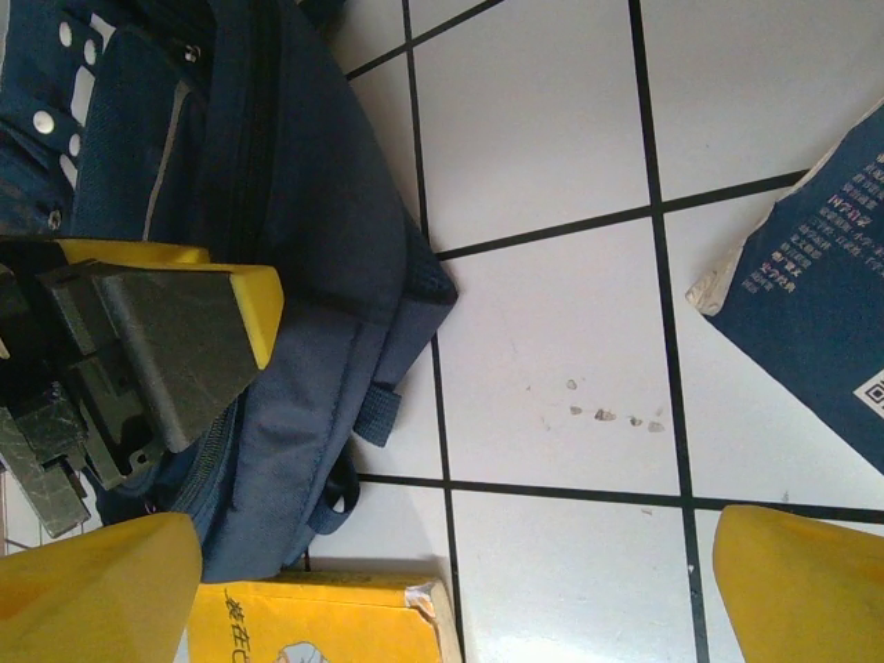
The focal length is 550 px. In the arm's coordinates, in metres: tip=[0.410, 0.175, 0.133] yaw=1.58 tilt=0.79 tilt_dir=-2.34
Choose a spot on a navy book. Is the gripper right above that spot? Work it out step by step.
Navy book: at (814, 303)
Where the gripper would land: (653, 449)
Offset right in the image ≈ 0.049 m
Offset up in the image ≈ 0.046 m
Image right, in the arm's axes = (cos(yaw), sin(yaw)) = (cos(1.58), sin(1.58)) = (-0.009, 1.000)
Image up, in the arm's axes = (-sin(yaw), cos(yaw)) = (-1.000, -0.009)
Move = offset right × image right + offset up × image up = 0.049 × (-0.009, 1.000) + 0.046 × (-1.000, -0.009) = (-0.046, 0.049) m
Target = tip + move = (0.410, 0.175) + (-0.046, 0.049) = (0.364, 0.224) m
Length of the move = √((-0.046)² + 0.049²) = 0.067 m
Lined up (within 0.02 m)? 0.067 ≥ 0.02, so no
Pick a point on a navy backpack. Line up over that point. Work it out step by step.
Navy backpack: at (318, 235)
Where the gripper would land: (653, 449)
Offset right in the image ≈ -0.114 m
Offset up in the image ≈ 0.085 m
Image right, in the arm's axes = (cos(yaw), sin(yaw)) = (cos(1.58), sin(1.58)) = (-0.009, 1.000)
Image up, in the arm's axes = (-sin(yaw), cos(yaw)) = (-1.000, -0.009)
Move = offset right × image right + offset up × image up = -0.114 × (-0.009, 1.000) + 0.085 × (-1.000, -0.009) = (-0.084, -0.115) m
Target = tip + move = (0.410, 0.175) + (-0.084, -0.115) = (0.326, 0.060) m
Length of the move = √((-0.084)² + (-0.115)²) = 0.142 m
Lined up before the move (within 0.02 m)? 0.142 ≥ 0.02, so no
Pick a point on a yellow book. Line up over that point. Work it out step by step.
Yellow book: at (318, 625)
Where the gripper would land: (653, 449)
Offset right in the image ≈ -0.166 m
Offset up in the image ≈ -0.097 m
Image right, in the arm's axes = (cos(yaw), sin(yaw)) = (cos(1.58), sin(1.58)) = (-0.009, 1.000)
Image up, in the arm's axes = (-sin(yaw), cos(yaw)) = (-1.000, -0.009)
Move = offset right × image right + offset up × image up = -0.166 × (-0.009, 1.000) + (-0.097) × (-1.000, -0.009) = (0.098, -0.165) m
Target = tip + move = (0.410, 0.175) + (0.098, -0.165) = (0.508, 0.010) m
Length of the move = √(0.098² + (-0.165)²) = 0.192 m
Lined up before the move (within 0.02 m)? 0.192 ≥ 0.02, so no
